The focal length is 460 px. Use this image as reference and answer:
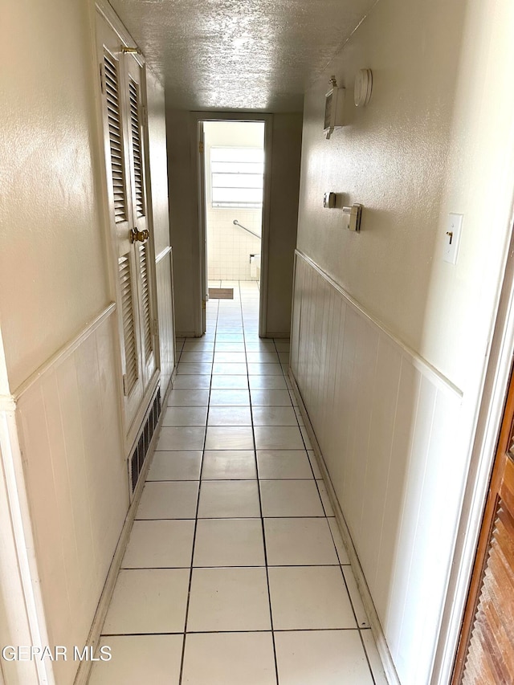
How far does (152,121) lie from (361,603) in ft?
8.49

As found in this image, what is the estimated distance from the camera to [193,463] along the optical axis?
2.39 m

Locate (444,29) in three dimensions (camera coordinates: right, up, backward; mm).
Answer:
(445, 743, -1092)

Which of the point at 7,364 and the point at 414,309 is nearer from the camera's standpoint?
the point at 7,364

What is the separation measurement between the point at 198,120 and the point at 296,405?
8.32ft

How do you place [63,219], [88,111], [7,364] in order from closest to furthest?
[7,364] → [63,219] → [88,111]

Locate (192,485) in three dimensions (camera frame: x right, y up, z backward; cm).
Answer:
(-31, -69, -221)

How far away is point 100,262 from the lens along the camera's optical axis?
1.58 metres

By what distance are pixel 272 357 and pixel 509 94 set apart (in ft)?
10.5

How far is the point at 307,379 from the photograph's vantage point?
9.34ft

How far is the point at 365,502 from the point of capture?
63.7 inches

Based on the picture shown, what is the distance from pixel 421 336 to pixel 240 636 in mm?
1105

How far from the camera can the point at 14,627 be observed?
41.1 inches

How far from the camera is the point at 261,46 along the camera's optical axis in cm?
209

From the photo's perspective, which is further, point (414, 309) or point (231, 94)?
point (231, 94)

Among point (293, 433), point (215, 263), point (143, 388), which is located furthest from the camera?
point (215, 263)

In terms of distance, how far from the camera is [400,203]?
1.36 metres

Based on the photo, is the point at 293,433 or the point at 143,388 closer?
the point at 143,388

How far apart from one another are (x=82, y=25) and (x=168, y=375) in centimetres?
214

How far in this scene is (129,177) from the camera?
78.8 inches

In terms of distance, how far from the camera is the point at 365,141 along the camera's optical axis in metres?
1.69

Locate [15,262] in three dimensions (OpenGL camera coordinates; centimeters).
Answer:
(-50, 17, -95)

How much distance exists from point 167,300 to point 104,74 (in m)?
1.75
